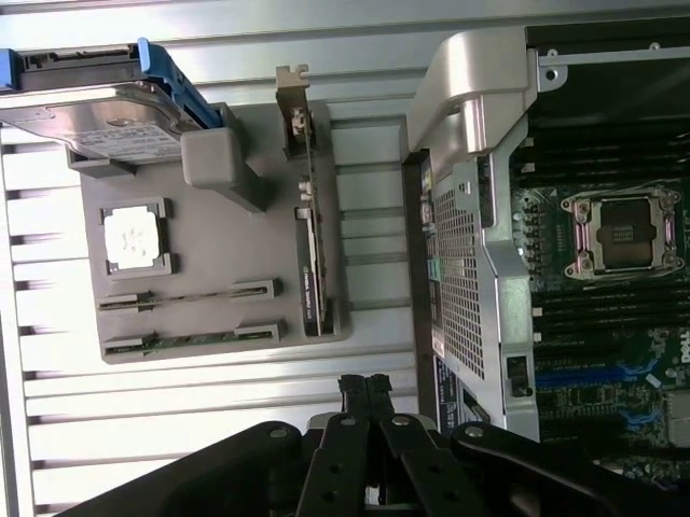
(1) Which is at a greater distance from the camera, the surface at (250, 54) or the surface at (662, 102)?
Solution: The surface at (250, 54), it's more distant.
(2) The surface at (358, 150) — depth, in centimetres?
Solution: I'd estimate 36.8 centimeters.
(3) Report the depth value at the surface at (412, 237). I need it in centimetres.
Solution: 35.2 centimeters or so.
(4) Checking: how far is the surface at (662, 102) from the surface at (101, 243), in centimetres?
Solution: The distance is about 45.5 centimeters.
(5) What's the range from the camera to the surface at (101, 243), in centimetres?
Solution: It's 35.9 centimeters away.
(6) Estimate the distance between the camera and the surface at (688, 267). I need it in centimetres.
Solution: The surface at (688, 267) sits about 35.4 centimeters away.
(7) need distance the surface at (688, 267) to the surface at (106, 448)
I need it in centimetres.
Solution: approx 52.7 centimeters
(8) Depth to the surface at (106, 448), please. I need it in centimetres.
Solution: Depth: 37.2 centimeters.
